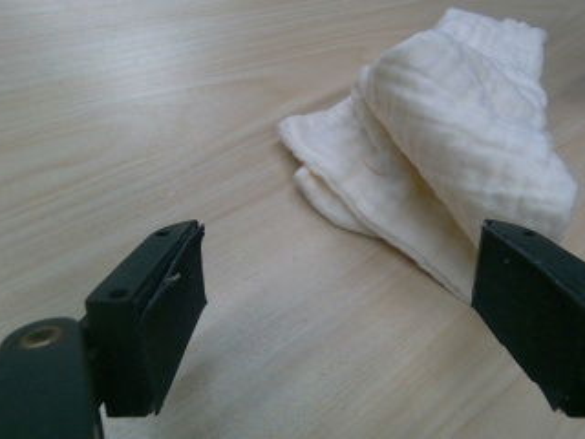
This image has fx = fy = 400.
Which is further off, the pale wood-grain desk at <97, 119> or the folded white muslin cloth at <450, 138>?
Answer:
pale wood-grain desk
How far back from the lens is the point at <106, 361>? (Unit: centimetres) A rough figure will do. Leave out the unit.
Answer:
7
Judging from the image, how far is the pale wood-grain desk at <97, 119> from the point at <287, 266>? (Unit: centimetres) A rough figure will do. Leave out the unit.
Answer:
11
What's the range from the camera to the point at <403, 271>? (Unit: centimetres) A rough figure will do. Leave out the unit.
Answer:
16
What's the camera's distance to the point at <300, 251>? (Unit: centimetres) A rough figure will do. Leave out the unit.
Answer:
16
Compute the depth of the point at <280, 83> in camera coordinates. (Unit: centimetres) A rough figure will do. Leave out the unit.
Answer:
21
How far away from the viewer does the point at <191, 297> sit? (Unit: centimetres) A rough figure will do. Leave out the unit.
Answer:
9
